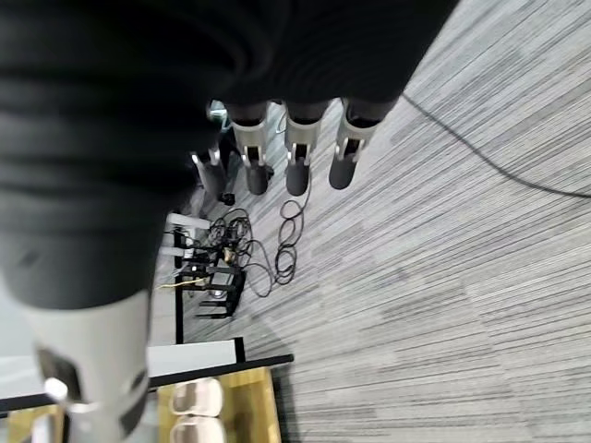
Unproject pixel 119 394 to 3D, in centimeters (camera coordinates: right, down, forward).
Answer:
(-3.6, 3.6, 6.5)

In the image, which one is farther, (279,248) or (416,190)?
(279,248)

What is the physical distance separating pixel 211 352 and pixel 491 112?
114.6 cm

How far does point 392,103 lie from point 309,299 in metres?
0.914

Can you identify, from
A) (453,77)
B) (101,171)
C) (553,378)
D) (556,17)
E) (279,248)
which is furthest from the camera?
(279,248)

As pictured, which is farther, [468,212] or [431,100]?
[431,100]

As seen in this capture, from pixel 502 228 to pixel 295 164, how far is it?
622 millimetres

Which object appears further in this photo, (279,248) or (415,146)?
(279,248)

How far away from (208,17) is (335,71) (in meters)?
0.037

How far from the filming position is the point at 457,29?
0.742 m

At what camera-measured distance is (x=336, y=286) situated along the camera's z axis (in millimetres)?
894

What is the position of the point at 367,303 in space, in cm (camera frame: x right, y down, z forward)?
(23.8, 18.6, 80.2)

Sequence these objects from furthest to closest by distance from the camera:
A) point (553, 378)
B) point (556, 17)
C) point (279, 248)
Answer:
point (279, 248) > point (556, 17) > point (553, 378)

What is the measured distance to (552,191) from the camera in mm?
549

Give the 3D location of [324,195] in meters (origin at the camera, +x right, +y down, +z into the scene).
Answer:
(0.148, -0.139, 0.997)

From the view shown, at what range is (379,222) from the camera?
816 millimetres

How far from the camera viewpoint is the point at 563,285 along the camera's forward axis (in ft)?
1.680

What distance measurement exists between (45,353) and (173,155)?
4.6 centimetres

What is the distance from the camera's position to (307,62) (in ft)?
0.226

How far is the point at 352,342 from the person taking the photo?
81.8 centimetres

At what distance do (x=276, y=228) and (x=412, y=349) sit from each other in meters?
0.645

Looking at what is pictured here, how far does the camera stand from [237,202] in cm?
141.5

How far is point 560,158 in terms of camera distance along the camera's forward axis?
54.8 cm
